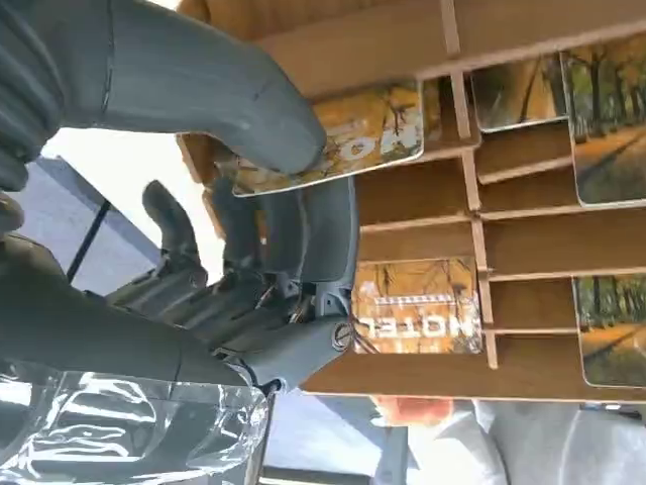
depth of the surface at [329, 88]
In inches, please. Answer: About 5.6 inches.
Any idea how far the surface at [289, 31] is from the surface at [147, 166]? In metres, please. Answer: About 0.158 metres.
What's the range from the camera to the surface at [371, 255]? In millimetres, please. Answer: About 186 millimetres.
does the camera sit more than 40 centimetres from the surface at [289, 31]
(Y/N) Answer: N.
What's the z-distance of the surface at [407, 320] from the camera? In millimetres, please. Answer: About 182 millimetres.
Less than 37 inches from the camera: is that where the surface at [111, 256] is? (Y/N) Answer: N.
